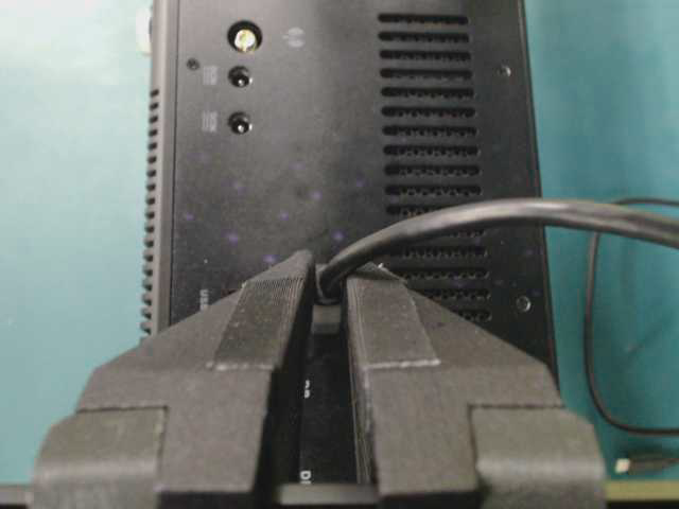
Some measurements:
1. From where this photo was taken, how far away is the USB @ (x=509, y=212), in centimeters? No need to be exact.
14 centimeters or so.
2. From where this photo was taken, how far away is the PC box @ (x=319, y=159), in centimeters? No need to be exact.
20 centimeters or so.
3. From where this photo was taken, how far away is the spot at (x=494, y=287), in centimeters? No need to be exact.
20 centimeters or so.
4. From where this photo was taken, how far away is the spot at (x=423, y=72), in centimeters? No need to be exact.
21 centimeters or so.
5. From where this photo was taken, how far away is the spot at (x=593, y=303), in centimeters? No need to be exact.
39 centimeters or so.
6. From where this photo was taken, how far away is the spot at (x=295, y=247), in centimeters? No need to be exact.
20 centimeters or so.
